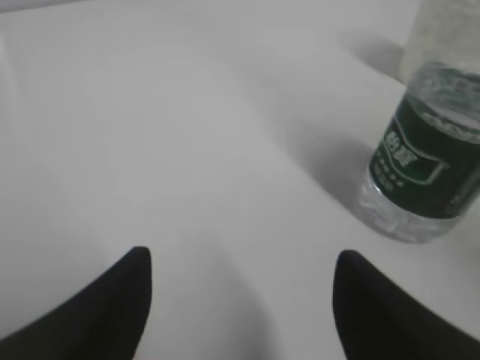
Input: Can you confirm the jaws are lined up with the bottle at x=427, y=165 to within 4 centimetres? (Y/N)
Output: N.
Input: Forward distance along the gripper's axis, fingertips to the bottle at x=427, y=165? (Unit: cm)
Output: 6.2 centimetres.
